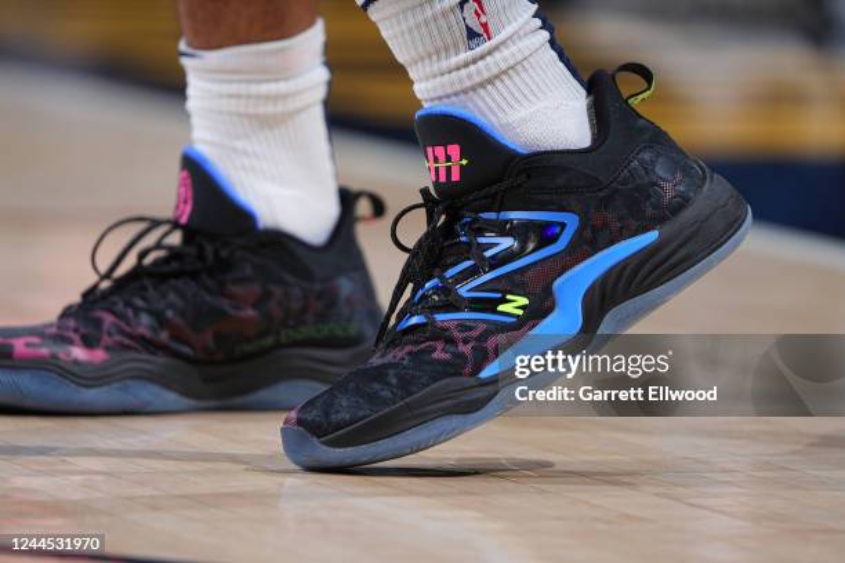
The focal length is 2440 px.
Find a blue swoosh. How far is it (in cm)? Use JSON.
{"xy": [568, 304], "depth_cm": 140.4}
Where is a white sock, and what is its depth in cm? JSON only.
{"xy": [268, 127], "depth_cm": 165.2}
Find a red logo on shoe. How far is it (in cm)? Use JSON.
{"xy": [184, 199], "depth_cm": 166.4}
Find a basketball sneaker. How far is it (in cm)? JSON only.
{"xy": [518, 271], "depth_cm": 141.0}
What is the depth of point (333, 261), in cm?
165.0
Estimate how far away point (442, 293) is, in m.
1.419
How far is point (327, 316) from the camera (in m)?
1.646
